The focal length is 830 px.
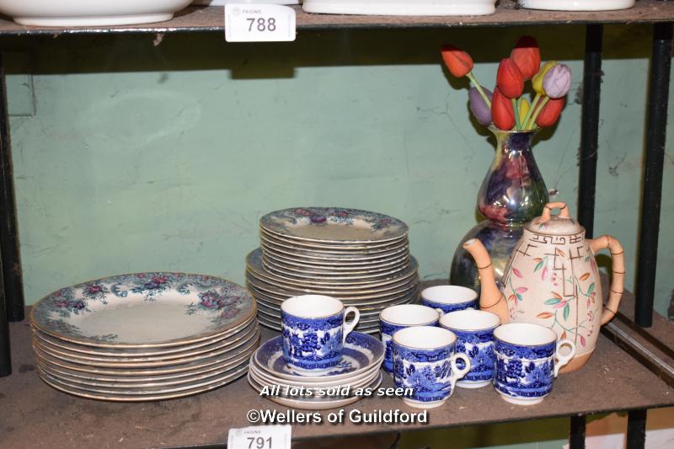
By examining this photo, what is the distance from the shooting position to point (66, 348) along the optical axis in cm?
115

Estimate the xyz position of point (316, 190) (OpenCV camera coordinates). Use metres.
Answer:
(-0.04, -0.06, 1.61)

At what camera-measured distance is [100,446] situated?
107 centimetres

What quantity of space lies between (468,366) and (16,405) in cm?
63

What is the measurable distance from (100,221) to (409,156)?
23.6 inches

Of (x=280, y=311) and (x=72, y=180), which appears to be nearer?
(x=280, y=311)

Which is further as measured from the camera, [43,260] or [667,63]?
[43,260]

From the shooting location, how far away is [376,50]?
1.55 m

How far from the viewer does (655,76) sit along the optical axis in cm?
128

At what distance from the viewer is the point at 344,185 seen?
63.5 inches

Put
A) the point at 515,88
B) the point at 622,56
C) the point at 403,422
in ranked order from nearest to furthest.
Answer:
the point at 403,422 → the point at 515,88 → the point at 622,56

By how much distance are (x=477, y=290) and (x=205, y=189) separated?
0.54 metres

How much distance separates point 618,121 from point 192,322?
0.95m

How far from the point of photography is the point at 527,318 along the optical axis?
1229 millimetres

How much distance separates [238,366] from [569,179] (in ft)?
2.73

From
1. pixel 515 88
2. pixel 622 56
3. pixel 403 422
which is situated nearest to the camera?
pixel 403 422

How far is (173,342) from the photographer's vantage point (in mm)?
1135

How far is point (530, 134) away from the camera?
55.6 inches

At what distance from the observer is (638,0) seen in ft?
4.36

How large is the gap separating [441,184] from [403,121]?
0.15 m

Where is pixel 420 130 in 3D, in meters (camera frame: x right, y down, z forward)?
(0.16, -0.18, 1.61)

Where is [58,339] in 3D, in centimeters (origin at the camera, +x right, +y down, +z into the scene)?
(-39, 16, 117)

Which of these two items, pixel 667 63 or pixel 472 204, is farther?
pixel 472 204
